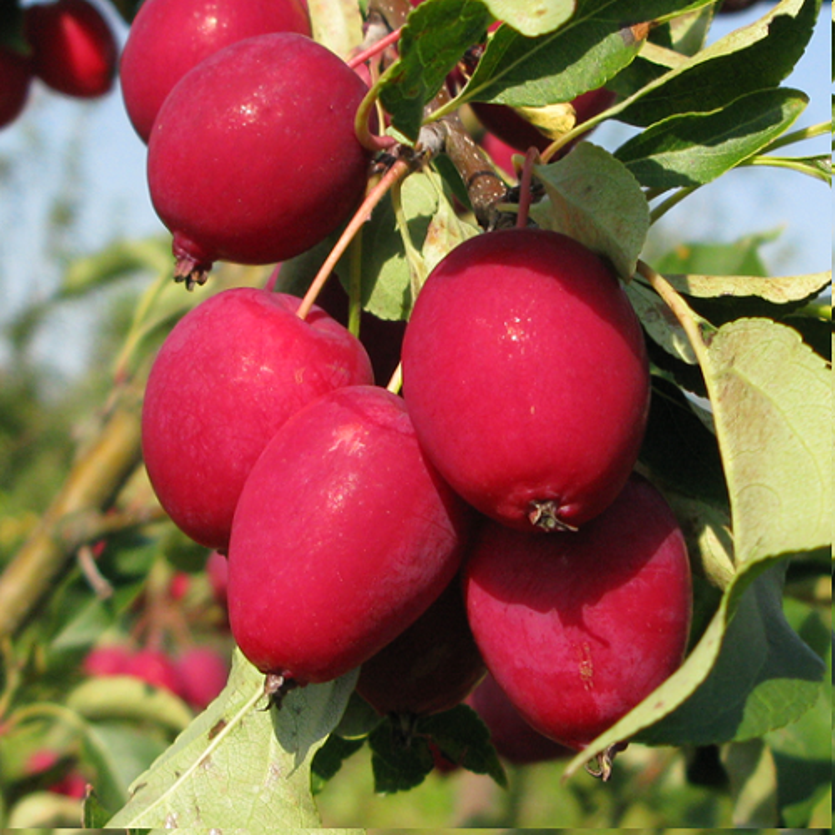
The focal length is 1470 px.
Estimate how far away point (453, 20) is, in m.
0.176
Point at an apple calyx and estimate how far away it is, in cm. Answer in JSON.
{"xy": [546, 516], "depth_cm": 17.5}
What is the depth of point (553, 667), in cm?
18.4
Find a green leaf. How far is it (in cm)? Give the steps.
Location: (730, 677)
Opposite edges: (566, 774), (787, 627)
Apparent size = √((787 − 566)² + (774 − 627)²) = 265 px
Real size ≈ 3.7 cm
Distance from the camera = focal length × real size / apparent size = 1470 × 3.7 / 265 = 20.5 cm
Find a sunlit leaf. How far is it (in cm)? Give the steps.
Location: (241, 760)
Opposite edges: (112, 827), (353, 687)
Apparent size = √((353 − 112)² + (827 − 687)²) = 279 px
Real size ≈ 3.8 cm
Distance from the camera = focal length × real size / apparent size = 1470 × 3.8 / 279 = 20.0 cm
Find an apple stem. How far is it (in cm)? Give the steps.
Location: (351, 232)
Opposite edges: (296, 314), (403, 159)
Apparent size = √((403 − 296)² + (314 − 159)²) = 188 px
Real size ≈ 2.6 cm
Distance from the camera = focal length × real size / apparent size = 1470 × 2.6 / 188 = 20.3 cm
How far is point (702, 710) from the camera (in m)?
0.207
